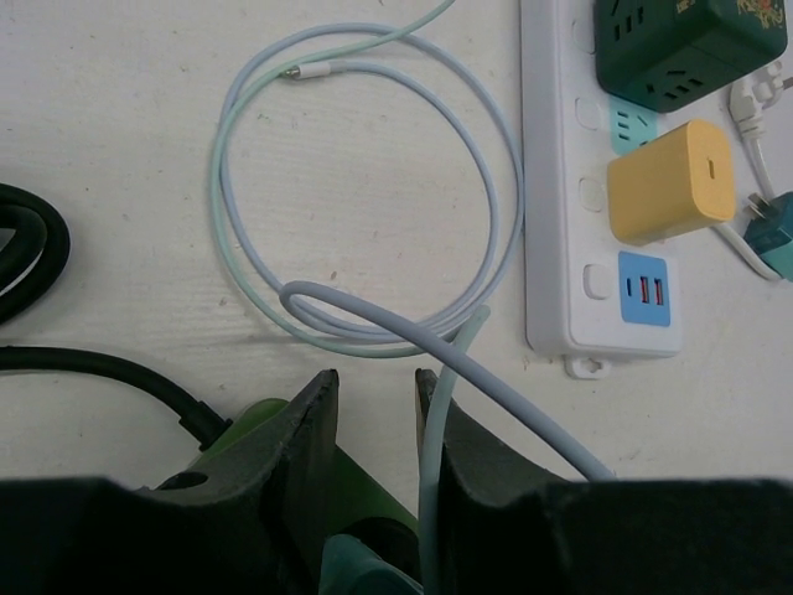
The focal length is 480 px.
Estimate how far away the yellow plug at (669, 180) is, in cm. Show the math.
Real size ≈ 4.1 cm
Edge pixels: (657, 139), (684, 232)
Size in pixels = √((684 - 657)² + (232 - 139)²) = 97 px
Depth = focal length · real size / size in pixels = 480 · 4.1 / 97 = 20.3 cm
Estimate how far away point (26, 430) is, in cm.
14.6
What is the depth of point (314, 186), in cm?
19.7
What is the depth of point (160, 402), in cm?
16.2
